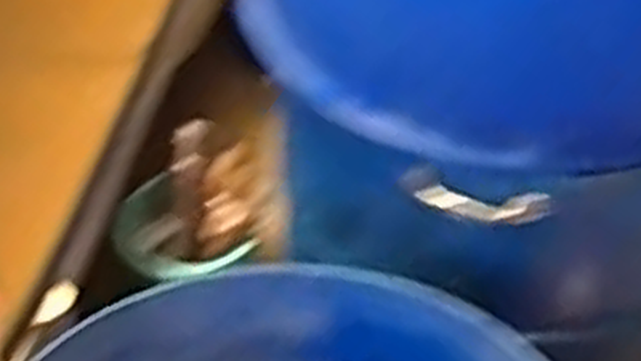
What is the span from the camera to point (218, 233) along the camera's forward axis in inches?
61.10

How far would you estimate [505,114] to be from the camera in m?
1.054

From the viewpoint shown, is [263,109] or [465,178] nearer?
[465,178]

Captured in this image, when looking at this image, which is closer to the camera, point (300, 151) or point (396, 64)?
point (396, 64)

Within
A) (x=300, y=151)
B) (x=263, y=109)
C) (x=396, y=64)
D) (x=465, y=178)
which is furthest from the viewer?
(x=263, y=109)

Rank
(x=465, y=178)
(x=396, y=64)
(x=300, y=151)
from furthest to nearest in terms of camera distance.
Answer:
1. (x=300, y=151)
2. (x=465, y=178)
3. (x=396, y=64)

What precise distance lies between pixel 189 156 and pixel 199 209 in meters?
0.079

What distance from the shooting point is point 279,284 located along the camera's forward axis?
115.7 centimetres

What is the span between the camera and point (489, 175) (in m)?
1.122

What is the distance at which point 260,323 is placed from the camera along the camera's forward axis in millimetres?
1177

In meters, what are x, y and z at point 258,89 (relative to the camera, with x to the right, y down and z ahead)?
(-0.090, -0.133, 1.592)

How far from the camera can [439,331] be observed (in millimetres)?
1127

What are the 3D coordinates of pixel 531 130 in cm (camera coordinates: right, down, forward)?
(19.5, -4.6, 106.4)

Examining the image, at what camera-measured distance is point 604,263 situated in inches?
47.89

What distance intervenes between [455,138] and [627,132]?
155 millimetres

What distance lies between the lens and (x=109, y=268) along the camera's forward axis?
1.603 metres

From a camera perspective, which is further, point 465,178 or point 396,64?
point 465,178

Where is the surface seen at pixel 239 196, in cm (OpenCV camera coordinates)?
(-11.7, 2.3, 156.8)

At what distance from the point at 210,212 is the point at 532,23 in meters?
0.719

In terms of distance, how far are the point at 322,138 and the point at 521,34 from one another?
0.507 meters

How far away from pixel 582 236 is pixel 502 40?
32.6 cm

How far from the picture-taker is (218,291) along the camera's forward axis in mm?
1146

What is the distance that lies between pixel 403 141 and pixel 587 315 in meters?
0.289
